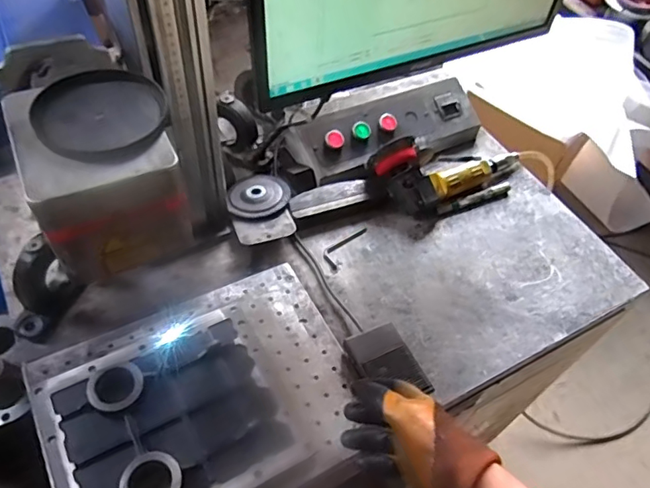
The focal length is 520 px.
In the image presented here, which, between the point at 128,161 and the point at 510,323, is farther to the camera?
the point at 510,323

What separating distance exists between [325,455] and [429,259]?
0.326 m

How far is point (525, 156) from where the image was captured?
36.73 inches

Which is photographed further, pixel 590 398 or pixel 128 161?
pixel 590 398

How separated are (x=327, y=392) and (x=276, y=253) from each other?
21.6 cm

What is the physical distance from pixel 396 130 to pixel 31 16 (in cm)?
52.6

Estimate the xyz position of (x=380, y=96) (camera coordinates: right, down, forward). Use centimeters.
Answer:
(9.1, -23.9, 86.1)

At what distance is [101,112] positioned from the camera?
384 millimetres

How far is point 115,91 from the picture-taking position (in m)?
0.397

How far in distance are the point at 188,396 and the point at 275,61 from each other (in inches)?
14.82

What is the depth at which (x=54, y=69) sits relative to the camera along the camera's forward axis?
43.8cm

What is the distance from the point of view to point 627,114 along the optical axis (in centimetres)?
163.3

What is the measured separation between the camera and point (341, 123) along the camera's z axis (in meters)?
0.820

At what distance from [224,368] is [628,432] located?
4.244 ft

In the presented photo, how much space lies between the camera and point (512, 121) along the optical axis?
1675 millimetres

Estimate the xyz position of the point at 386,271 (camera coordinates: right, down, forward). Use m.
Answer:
(0.086, 0.039, 0.731)

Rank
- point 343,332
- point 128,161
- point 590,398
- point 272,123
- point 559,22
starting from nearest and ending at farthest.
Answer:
point 128,161 → point 343,332 → point 272,123 → point 590,398 → point 559,22

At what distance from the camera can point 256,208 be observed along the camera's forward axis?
0.748 meters

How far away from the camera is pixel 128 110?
38.9 cm

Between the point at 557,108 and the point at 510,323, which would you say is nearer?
the point at 510,323

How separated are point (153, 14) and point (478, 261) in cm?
52.0

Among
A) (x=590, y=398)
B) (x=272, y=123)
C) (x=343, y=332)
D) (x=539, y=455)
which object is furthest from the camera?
(x=590, y=398)

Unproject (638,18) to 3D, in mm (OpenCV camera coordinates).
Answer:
(938, -672, 1591)
